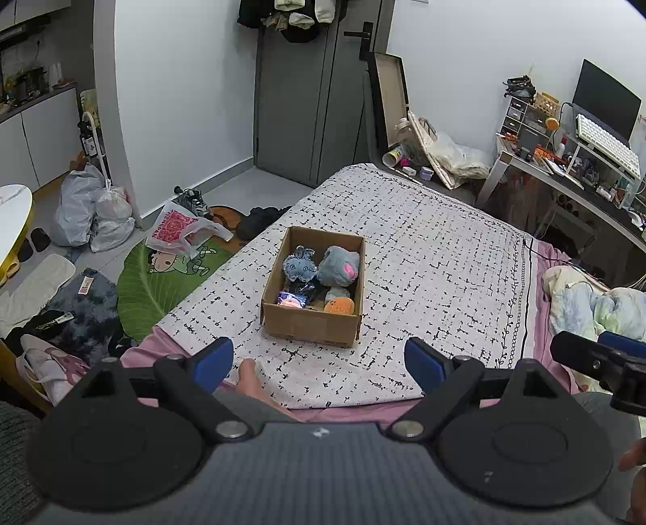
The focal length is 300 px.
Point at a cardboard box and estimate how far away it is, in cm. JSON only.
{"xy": [311, 322], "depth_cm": 46.5}
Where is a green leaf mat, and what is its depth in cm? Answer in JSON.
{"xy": [161, 283], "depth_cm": 112.9}
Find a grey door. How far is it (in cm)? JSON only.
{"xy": [307, 93], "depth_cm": 147.4}
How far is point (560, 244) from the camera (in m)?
1.09
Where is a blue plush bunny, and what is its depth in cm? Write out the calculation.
Location: (298, 263)
Endpoints: (298, 282), (301, 245)
Apparent span = √((301 − 298)² + (282 − 245)²) = 37 px
Real span ≈ 7.1 cm
Distance = focal length × real span ÷ apparent span = 300 × 7.1 ÷ 37 = 57.6 cm
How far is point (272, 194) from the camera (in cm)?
173.1
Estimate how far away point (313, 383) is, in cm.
45.4
